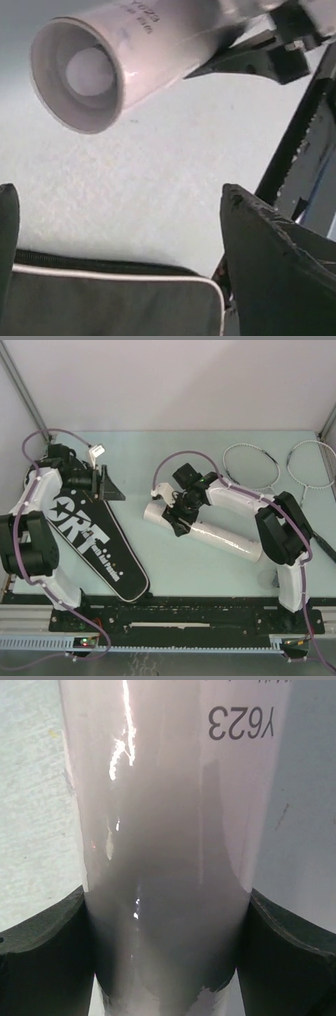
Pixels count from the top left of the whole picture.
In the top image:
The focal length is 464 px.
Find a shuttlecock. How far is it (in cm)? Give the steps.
Position in the image: (88, 72)
Edge pixels: (75, 53), (103, 93)
Size in pixels = √((103 − 75)² + (93 − 53)²) = 49 px
Real size ≈ 2.6 cm
Depth = focal length × real size / size in pixels = 464 × 2.6 / 49 = 24.6 cm
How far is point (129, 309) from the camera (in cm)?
33.0
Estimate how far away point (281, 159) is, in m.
0.53
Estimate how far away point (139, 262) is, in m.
0.36
